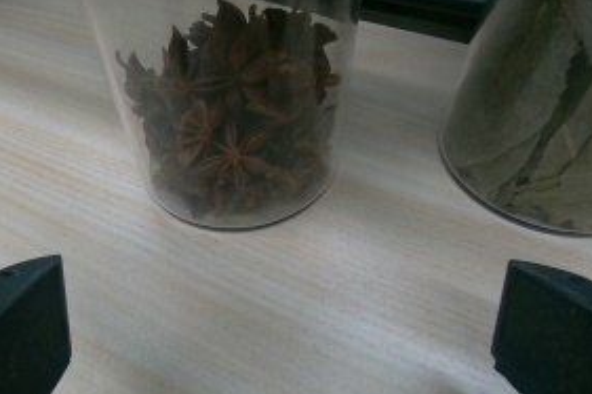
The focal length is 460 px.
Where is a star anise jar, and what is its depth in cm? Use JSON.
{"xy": [243, 104], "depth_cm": 10.4}
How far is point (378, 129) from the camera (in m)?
0.16
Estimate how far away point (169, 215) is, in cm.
14.2
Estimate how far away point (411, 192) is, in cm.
14.0
